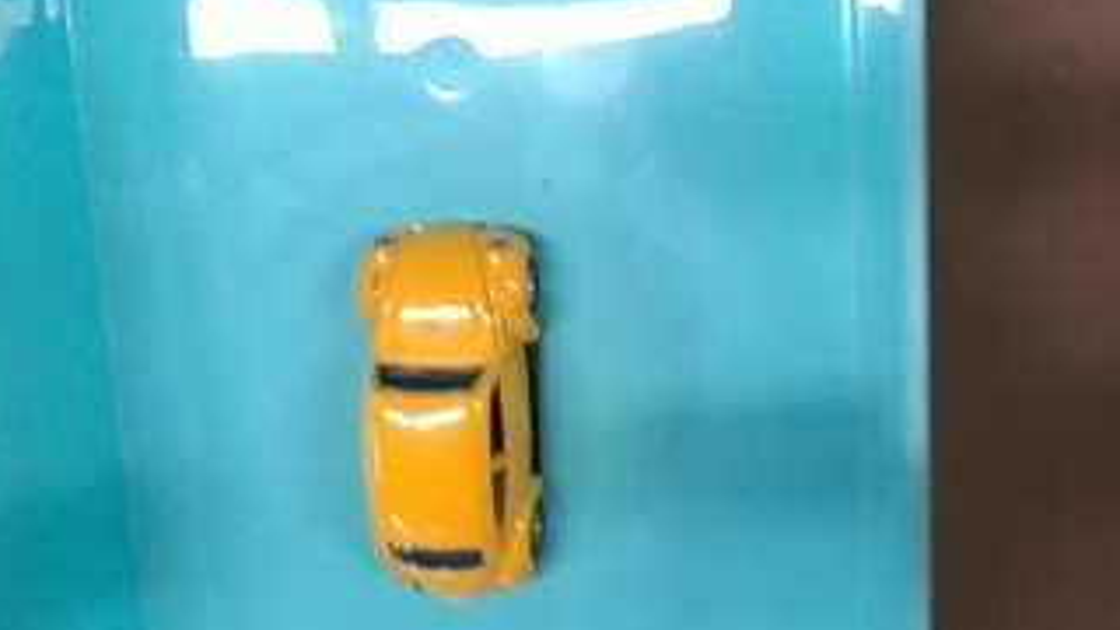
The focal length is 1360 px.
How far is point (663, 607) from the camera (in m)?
0.397
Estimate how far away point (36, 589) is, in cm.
36.6
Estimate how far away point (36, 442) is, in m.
0.367
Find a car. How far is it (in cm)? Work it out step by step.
Pixel: (453, 404)
Endpoints: (447, 225), (455, 599)
Size in pixels = sqrt((455 - 447)^2 + (599 - 225)^2) = 374 px
Actual size: about 10.4 cm
Depth = focal length * actual size / size in pixels = 1360 * 10.4 / 374 = 37.8 cm
